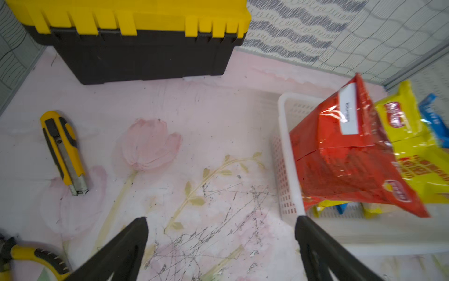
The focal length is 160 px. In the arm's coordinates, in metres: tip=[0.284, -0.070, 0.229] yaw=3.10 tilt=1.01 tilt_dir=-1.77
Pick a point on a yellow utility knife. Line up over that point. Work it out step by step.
Yellow utility knife: at (58, 131)
Where the gripper would land: (192, 231)
Gap right in the image: about -0.240 m
Gap up in the image: about 0.139 m
Image right, in the arm's axes = (cos(yaw), sin(yaw)) = (cos(3.10), sin(3.10)) = (-0.999, 0.042)
Image up, in the arm's axes = (-sin(yaw), cos(yaw)) = (-0.042, -0.999)
Move = gap right * image right + gap up * image up = -0.240 * (-0.999, 0.042) + 0.139 * (-0.042, -0.999) = (0.234, -0.149) m
Goal = tip + move = (0.284, -0.070) + (0.234, -0.149) = (0.518, -0.219) m
Distance to move = sqrt(0.234^2 + (-0.149)^2) = 0.277 m
Lined up already (within 0.02 m)? 0.277 >= 0.02, so no
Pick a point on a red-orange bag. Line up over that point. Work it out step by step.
Red-orange bag: at (346, 165)
Where the gripper would land: (192, 231)
Gap right in the image: about 0.172 m
Gap up in the image: about 0.065 m
Image right, in the arm's axes = (cos(yaw), sin(yaw)) = (cos(3.10), sin(3.10)) = (-0.999, 0.042)
Image up, in the arm's axes = (-sin(yaw), cos(yaw)) = (-0.042, -0.999)
Move = gap right * image right + gap up * image up = 0.172 * (-0.999, 0.042) + 0.065 * (-0.042, -0.999) = (-0.175, -0.058) m
Goal = tip + move = (0.284, -0.070) + (-0.175, -0.058) = (0.109, -0.128) m
Distance to move = sqrt((-0.175)^2 + (-0.058)^2) = 0.184 m
Lined up already (within 0.02 m)? 0.184 >= 0.02, so no
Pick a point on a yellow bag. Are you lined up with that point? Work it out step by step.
Yellow bag: at (398, 117)
Where the gripper would land: (192, 231)
Gap right in the image: about 0.293 m
Gap up in the image: about 0.142 m
Image right, in the arm's axes = (cos(yaw), sin(yaw)) = (cos(3.10), sin(3.10)) = (-0.999, 0.042)
Image up, in the arm's axes = (-sin(yaw), cos(yaw)) = (-0.042, -0.999)
Move = gap right * image right + gap up * image up = 0.293 * (-0.999, 0.042) + 0.142 * (-0.042, -0.999) = (-0.299, -0.130) m
Goal = tip + move = (0.284, -0.070) + (-0.299, -0.130) = (-0.015, -0.200) m
Distance to move = sqrt((-0.299)^2 + (-0.130)^2) = 0.326 m
Lined up (within 0.02 m)? 0.326 >= 0.02, so no
